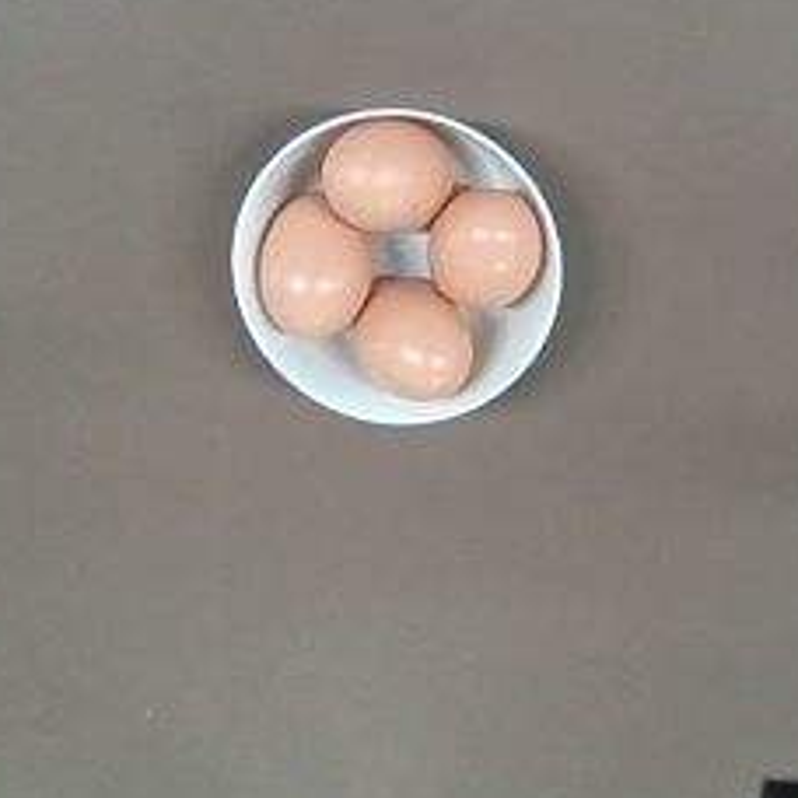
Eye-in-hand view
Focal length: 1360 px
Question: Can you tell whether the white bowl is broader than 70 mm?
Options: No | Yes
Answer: Yes

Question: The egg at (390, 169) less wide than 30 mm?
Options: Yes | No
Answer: No

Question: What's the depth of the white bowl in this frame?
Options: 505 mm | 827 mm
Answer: 505 mm

